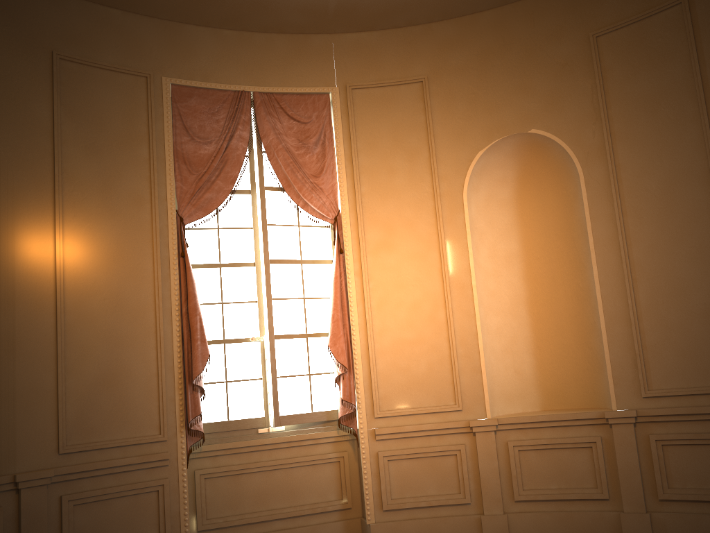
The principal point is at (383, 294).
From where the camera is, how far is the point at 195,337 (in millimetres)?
4485

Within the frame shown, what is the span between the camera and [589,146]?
4756mm

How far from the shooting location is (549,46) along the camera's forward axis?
196 inches

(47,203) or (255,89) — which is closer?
(47,203)

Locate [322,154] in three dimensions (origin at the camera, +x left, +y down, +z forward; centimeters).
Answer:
(51, -118, 516)

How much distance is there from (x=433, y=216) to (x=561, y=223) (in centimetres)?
110

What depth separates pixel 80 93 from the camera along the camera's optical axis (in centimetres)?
448

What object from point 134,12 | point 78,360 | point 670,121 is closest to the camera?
point 78,360

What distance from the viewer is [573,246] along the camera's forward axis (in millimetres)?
5064

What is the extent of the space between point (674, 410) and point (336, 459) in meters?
2.58

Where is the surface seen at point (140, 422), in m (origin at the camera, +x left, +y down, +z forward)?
(1.72, 0.90, 4.35)

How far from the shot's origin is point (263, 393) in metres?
4.94

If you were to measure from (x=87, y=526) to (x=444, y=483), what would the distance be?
2540 millimetres

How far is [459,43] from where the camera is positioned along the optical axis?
17.2ft

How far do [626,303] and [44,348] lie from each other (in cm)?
406

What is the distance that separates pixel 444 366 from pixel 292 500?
1.61 m

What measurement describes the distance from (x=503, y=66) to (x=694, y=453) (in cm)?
331

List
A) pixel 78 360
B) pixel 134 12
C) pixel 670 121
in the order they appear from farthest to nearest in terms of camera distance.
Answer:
pixel 134 12 → pixel 670 121 → pixel 78 360

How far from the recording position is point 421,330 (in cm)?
498

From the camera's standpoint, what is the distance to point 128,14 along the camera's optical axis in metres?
4.79

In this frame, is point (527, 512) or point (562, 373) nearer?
point (527, 512)

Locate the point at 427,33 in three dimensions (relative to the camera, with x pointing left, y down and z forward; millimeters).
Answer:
(-380, -2250, 5300)
